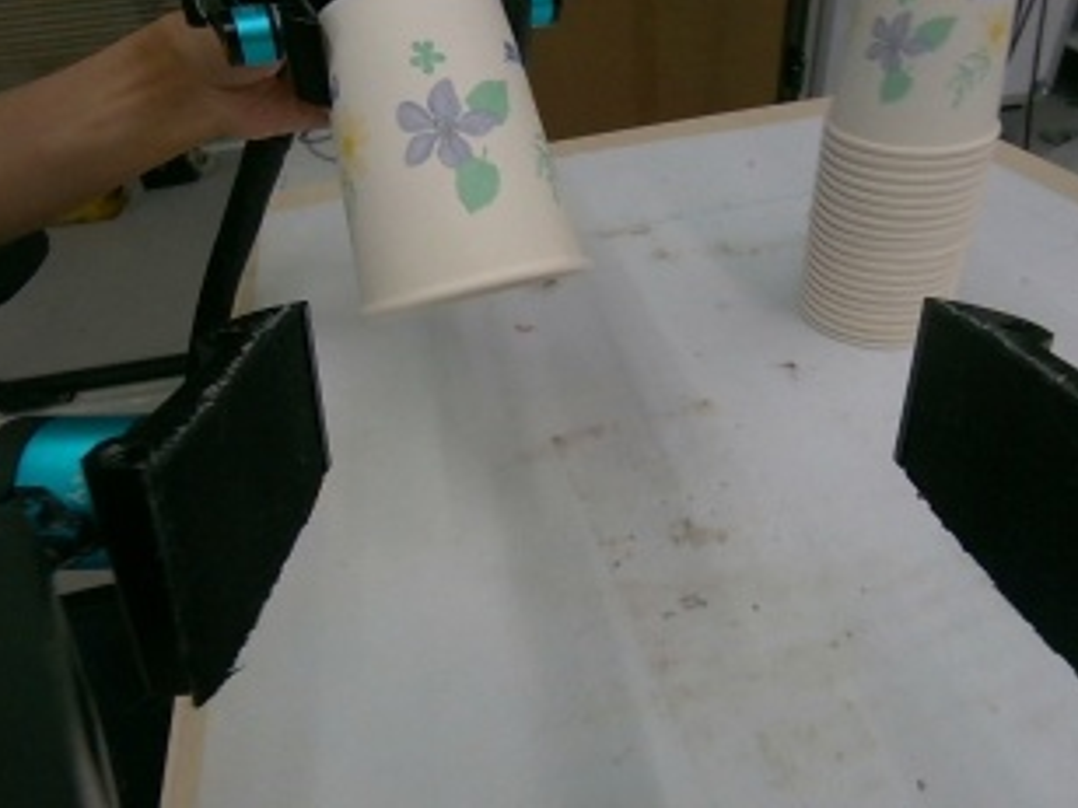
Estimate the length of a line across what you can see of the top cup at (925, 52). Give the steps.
Actual size ≈ 5.8 cm
Edges: (848, 41), (1004, 65)
Size in the image = sqrt((1004 - 848)^2 + (65 - 41)^2) = 158 px
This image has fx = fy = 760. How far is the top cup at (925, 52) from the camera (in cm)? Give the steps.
Depth = focal length * actual size / size in the image = 760 * 5.8 / 158 = 27.9 cm
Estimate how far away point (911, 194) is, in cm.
31.5
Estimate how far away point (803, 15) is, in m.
1.657
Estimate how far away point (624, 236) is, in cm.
47.4
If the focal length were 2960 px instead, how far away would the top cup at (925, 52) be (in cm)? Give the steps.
Depth = focal length * actual size / size in the image = 2960 * 5.8 / 158 = 108.7 cm
